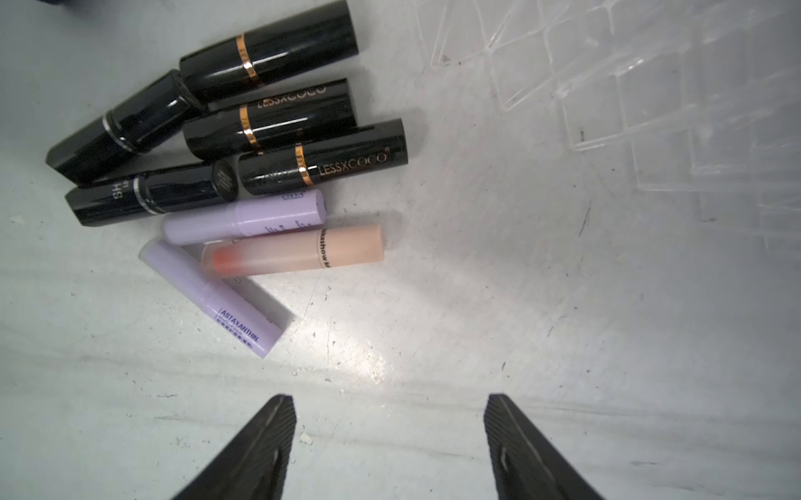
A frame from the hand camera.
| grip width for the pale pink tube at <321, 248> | 0.7 inches |
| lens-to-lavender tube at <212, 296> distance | 5.8 inches |
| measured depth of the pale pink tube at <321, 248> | 5.5 inches |
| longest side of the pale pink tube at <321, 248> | 3.7 inches |
